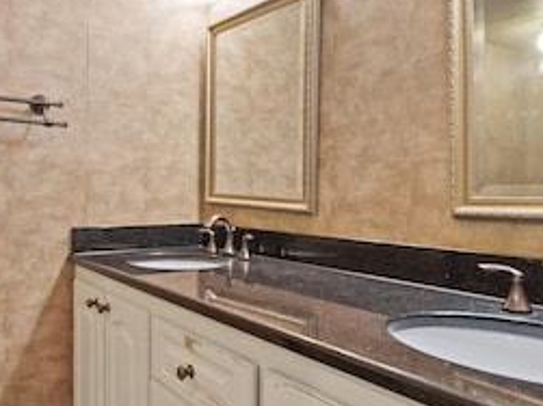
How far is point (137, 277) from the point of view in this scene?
4.55ft

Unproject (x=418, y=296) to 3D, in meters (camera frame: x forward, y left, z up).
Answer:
(1.25, -0.33, -0.22)

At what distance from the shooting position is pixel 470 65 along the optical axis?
1.27 metres

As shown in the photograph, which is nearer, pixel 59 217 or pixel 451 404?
pixel 451 404

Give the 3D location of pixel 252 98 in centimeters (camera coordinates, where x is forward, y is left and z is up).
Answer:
(192, 9, 41)

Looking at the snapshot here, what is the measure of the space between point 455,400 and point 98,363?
1247 mm

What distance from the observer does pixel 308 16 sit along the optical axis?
167 centimetres

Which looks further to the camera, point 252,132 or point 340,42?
point 252,132

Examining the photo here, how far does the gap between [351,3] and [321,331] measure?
1065 millimetres

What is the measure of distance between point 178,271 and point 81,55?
901mm

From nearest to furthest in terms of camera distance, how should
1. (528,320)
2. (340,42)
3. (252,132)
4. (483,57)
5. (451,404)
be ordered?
(451,404) → (528,320) → (483,57) → (340,42) → (252,132)

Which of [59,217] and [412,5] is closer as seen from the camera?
[412,5]

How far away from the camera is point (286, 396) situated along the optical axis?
3.06 feet

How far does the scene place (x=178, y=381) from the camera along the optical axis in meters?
1.20

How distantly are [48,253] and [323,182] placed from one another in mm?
1013

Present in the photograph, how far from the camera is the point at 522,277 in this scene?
113 cm

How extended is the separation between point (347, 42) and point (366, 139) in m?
0.31

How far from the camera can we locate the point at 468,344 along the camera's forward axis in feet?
3.49

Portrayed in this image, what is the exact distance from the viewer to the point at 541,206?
3.82 ft

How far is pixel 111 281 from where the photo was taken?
5.01 feet

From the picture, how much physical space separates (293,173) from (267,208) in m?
0.17

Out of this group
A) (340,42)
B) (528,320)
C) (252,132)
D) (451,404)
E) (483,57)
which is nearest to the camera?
(451,404)

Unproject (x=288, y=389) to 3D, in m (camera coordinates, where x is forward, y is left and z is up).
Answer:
(0.93, -0.02, -0.33)
